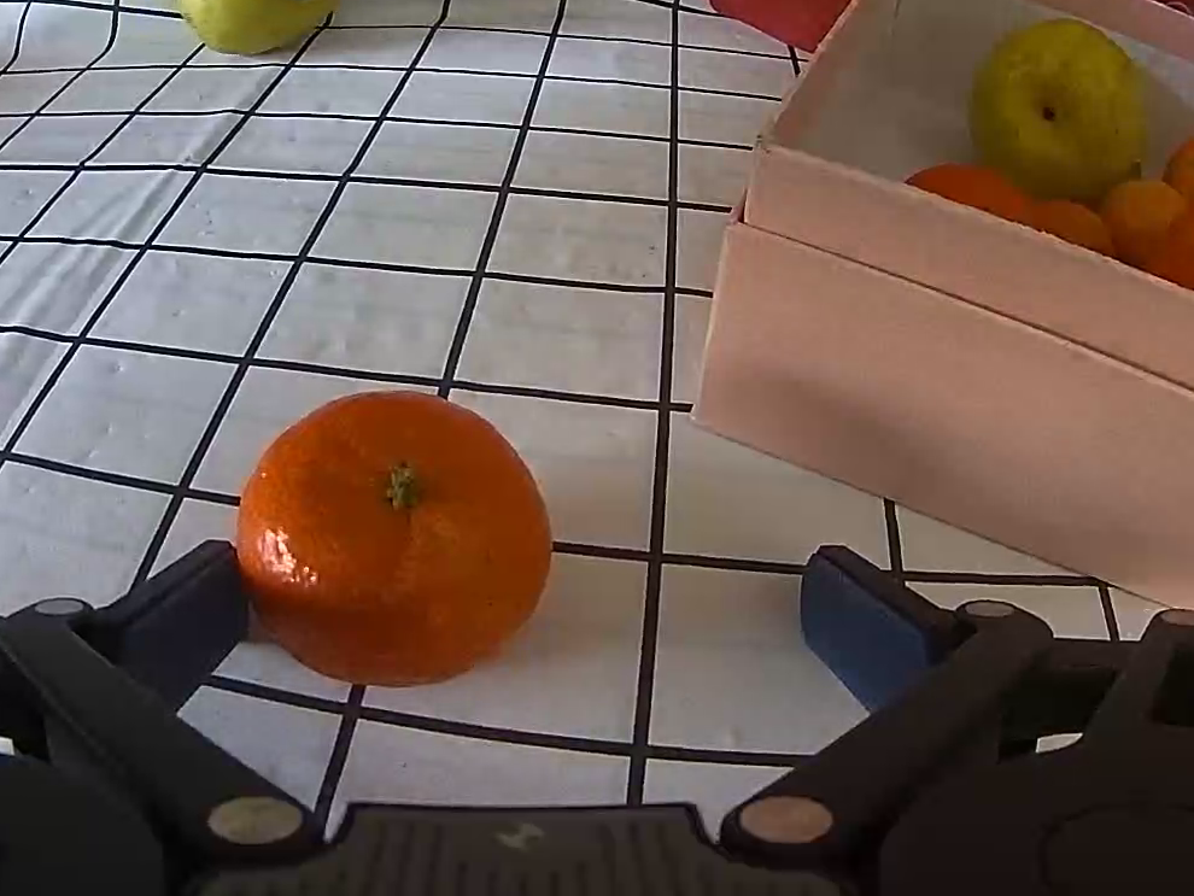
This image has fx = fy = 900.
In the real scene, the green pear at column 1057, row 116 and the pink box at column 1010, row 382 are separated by 0.130 m, point to point.
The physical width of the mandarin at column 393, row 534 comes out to 0.043 m.
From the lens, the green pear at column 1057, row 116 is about 0.221 m away.
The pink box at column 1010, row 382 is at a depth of 0.140 m.
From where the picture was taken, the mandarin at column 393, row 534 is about 0.111 m away.
